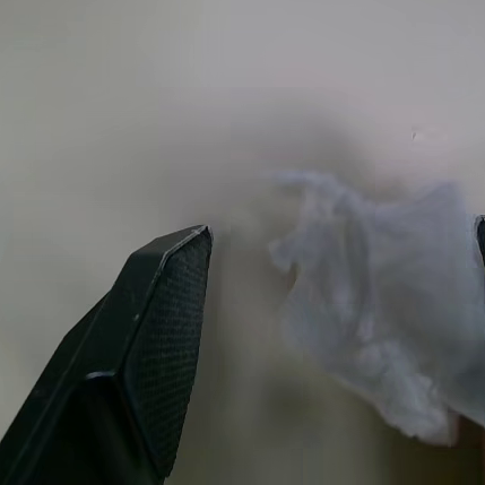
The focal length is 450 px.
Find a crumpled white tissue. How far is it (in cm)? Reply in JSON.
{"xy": [388, 292], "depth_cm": 9.7}
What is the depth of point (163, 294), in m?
0.069
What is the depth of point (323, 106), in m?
0.151
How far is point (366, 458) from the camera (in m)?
0.095
